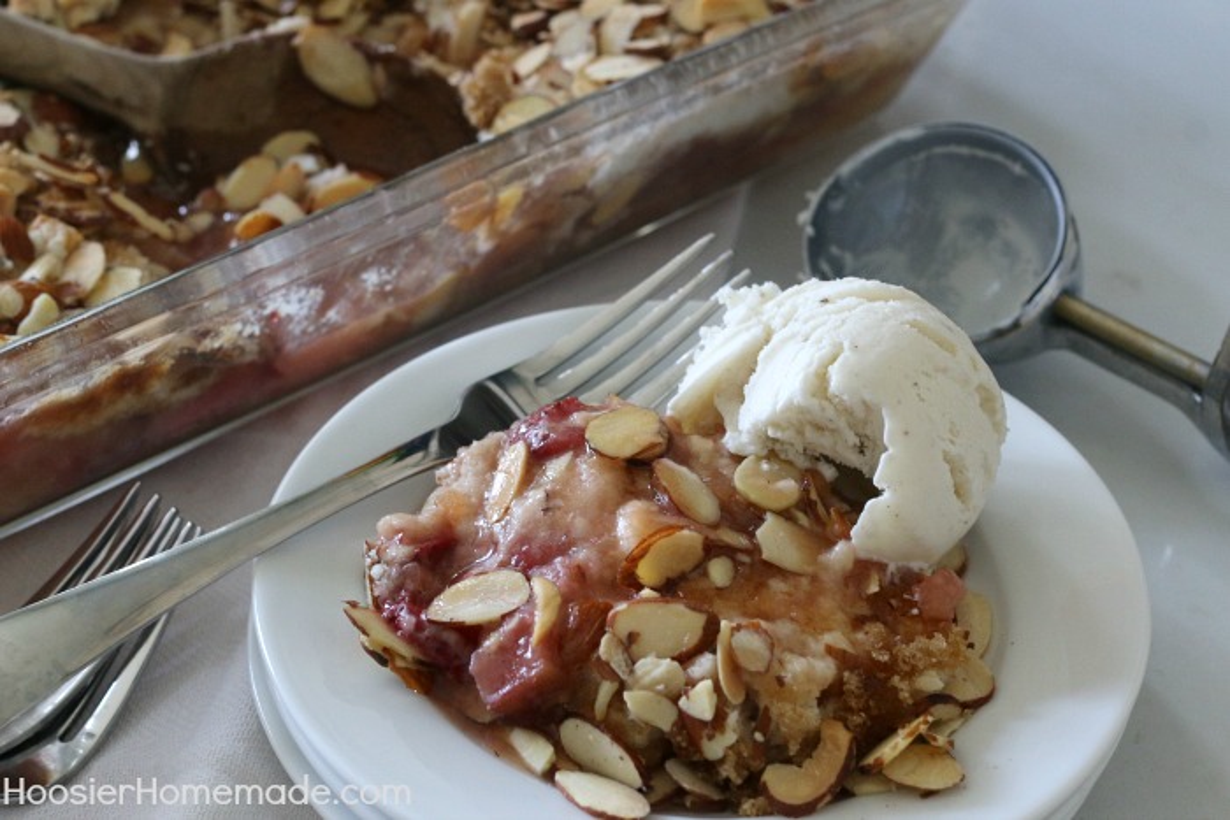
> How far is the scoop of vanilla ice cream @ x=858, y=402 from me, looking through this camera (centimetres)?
Roughly 34.8 centimetres
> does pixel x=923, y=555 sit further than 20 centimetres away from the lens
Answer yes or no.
Yes
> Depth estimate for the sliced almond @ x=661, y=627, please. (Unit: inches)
Roughly 13.0 inches
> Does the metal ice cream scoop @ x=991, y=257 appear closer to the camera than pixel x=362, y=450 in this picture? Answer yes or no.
No
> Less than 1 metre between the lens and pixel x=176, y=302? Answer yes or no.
Yes
